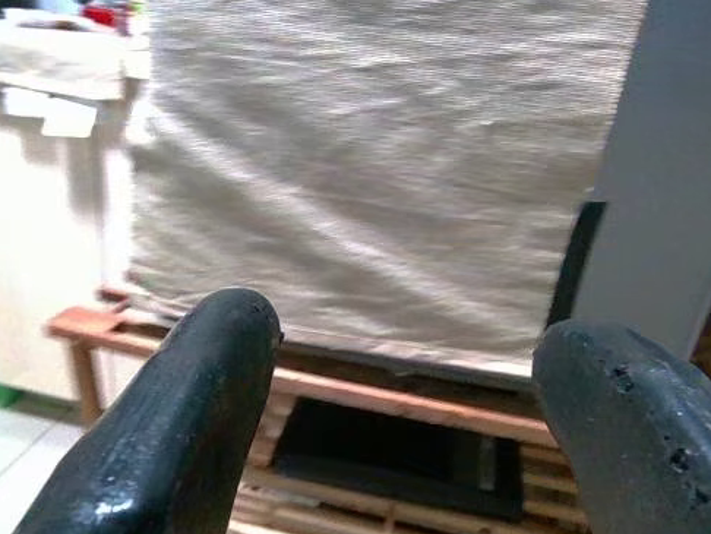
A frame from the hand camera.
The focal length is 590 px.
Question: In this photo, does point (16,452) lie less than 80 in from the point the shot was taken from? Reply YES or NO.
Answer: YES

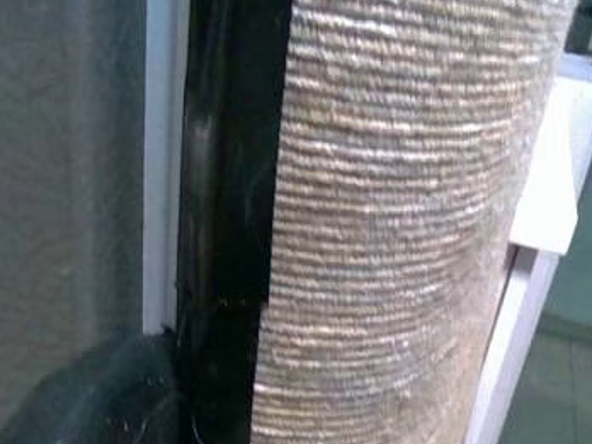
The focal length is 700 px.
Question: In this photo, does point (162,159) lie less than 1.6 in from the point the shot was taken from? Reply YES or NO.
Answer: NO

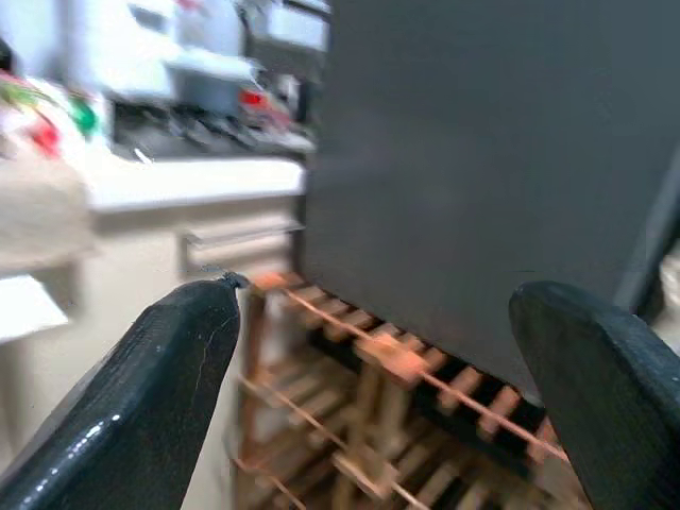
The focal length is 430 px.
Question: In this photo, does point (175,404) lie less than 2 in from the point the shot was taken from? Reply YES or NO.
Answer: NO

